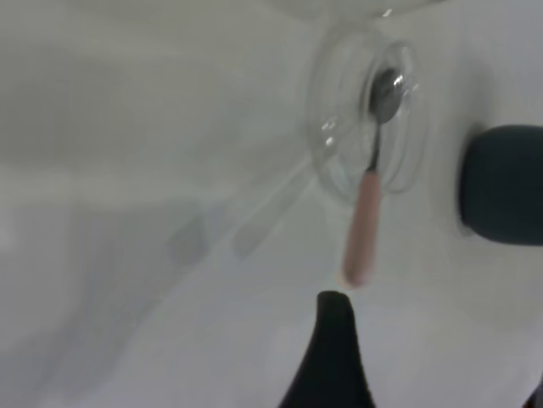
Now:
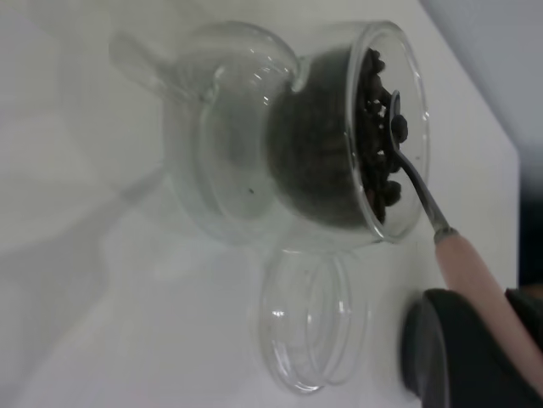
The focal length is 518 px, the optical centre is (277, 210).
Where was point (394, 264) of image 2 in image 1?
[461, 86]
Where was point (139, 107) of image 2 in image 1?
out of view
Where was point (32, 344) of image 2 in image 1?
[70, 71]
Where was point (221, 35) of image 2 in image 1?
out of view
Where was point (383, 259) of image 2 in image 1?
[449, 77]
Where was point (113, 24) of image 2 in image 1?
out of view
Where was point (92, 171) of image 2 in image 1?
out of view
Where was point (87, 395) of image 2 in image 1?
[136, 146]
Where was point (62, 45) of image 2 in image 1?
out of view
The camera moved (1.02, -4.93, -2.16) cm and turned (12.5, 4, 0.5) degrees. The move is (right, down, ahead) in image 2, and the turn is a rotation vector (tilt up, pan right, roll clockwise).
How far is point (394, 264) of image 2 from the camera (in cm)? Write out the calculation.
Same point in image 1: (461, 86)
Lens distortion: small
Corrected for the turn = (461, 86) rotated by (-12.5, -4, -0.5) degrees = (416, 201)
Disparity in y = 201 - 264 = -63 px
Pixels from centre = 201 - 210 = -9 px
Depth = (focal length * move down - pixels from centre * move ahead) / disparity = (518 * (-4.93) - (-9) * (-2.16)) / (-63) = (-2553.74 - 19.44) / (-63) = -2573.18 / (-63) = 40.8 cm
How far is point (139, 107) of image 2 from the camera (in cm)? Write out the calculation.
Same point in image 1: out of view, so can't triangulate
Depth by eye ~ 20.6 cm
